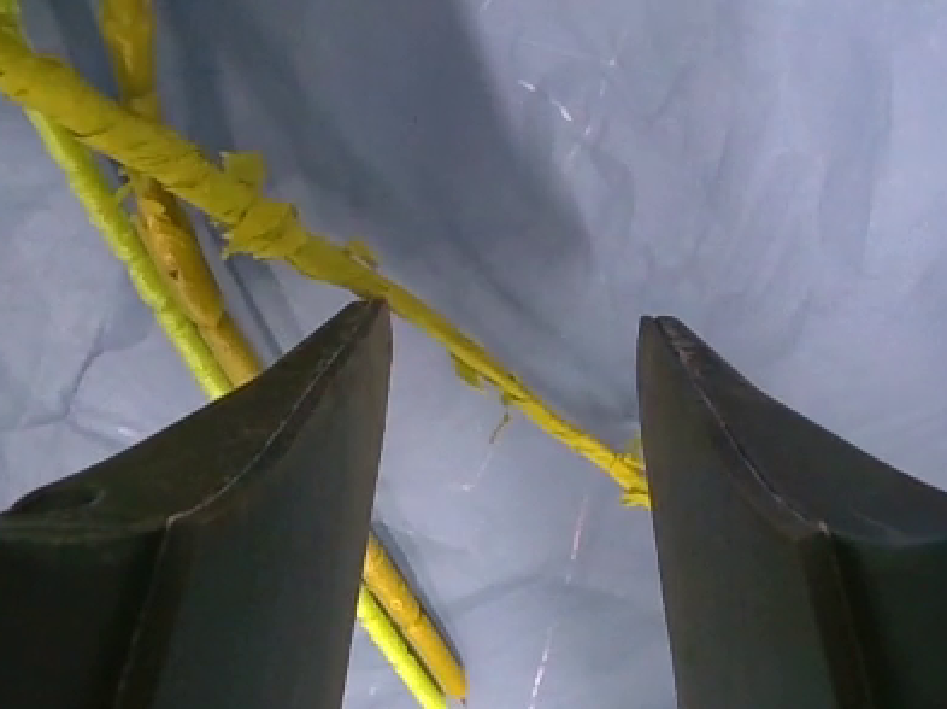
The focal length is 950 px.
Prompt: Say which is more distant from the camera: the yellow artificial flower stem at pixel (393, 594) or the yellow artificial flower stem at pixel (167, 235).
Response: I'd go with the yellow artificial flower stem at pixel (393, 594).

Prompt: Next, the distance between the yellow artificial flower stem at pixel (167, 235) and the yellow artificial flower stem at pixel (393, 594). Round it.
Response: roughly 9 cm

